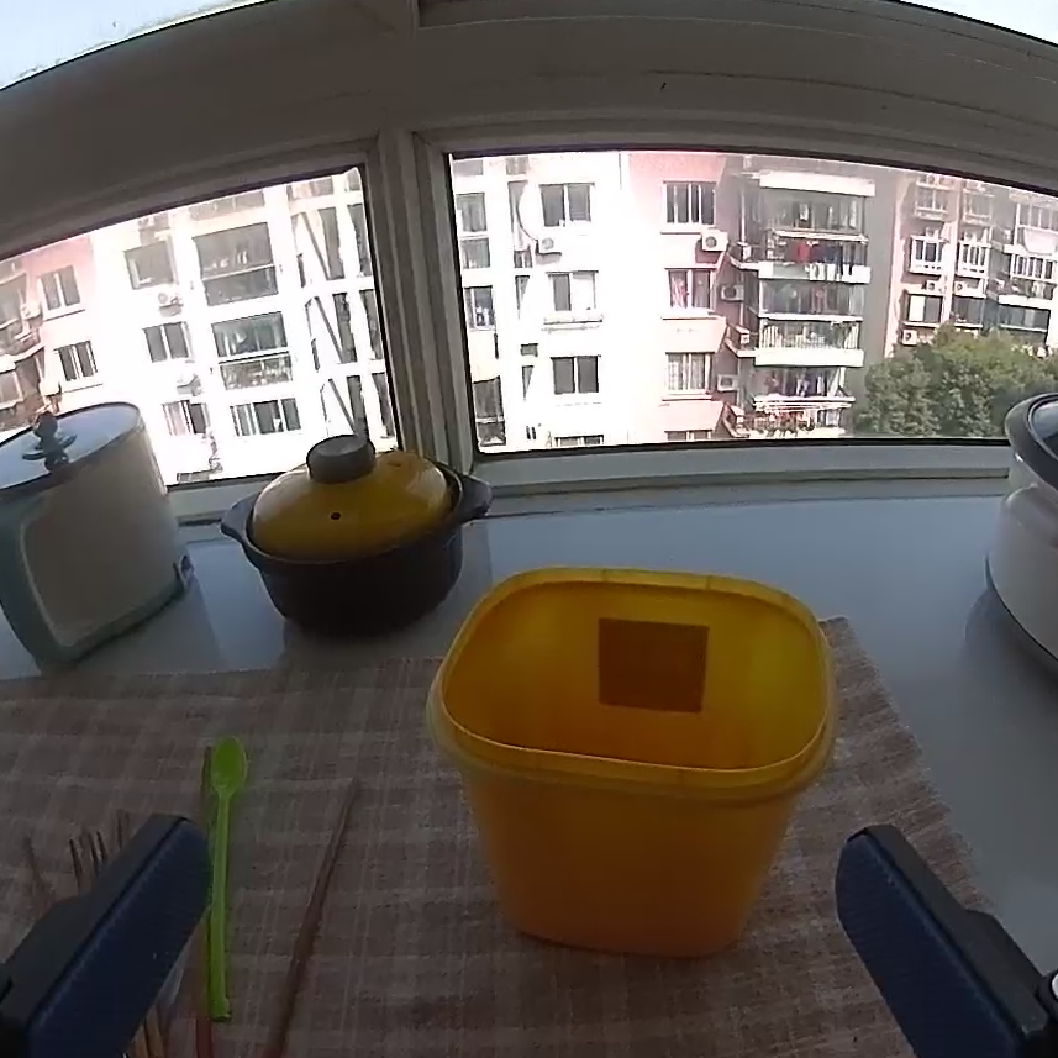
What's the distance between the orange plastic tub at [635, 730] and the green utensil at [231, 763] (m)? 0.232 metres.
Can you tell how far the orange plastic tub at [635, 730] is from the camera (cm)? 36.3 centimetres.
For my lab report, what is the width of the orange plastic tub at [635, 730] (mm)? 124 millimetres.
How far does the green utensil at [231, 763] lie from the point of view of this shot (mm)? 414 millimetres.
